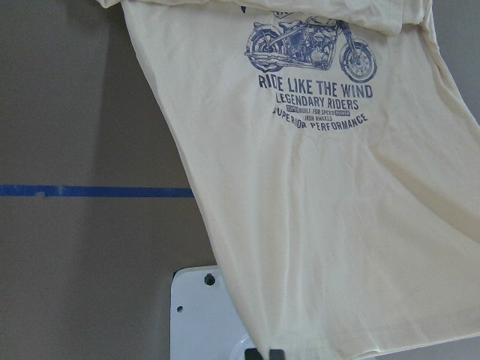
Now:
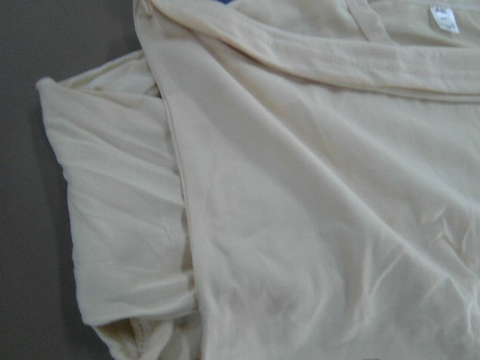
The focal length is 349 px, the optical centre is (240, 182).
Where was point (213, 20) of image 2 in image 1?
out of view
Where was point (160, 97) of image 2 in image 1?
out of view
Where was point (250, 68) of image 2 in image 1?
out of view
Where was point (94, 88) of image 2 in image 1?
out of view
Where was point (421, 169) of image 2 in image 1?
out of view
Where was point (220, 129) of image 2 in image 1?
out of view
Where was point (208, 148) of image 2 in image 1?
out of view
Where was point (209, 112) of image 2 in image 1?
out of view
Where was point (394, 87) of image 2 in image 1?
out of view
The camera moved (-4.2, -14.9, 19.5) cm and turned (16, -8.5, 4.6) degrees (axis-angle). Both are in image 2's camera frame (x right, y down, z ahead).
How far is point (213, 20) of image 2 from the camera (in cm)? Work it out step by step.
Match in image 1: out of view, so can't triangulate
Depth by eye ≈ 21.6 cm
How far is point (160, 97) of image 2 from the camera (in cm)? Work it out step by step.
Match in image 1: out of view, so can't triangulate
Depth by eye ≈ 20.6 cm
